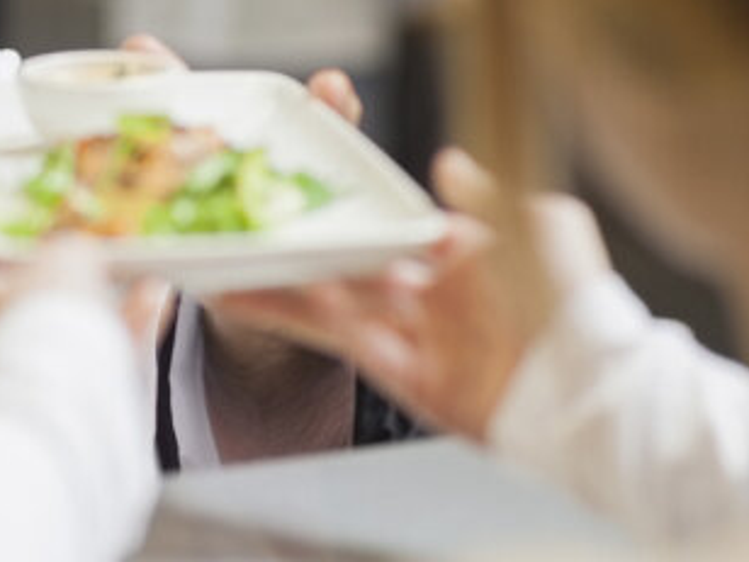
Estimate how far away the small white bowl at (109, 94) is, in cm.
133.6
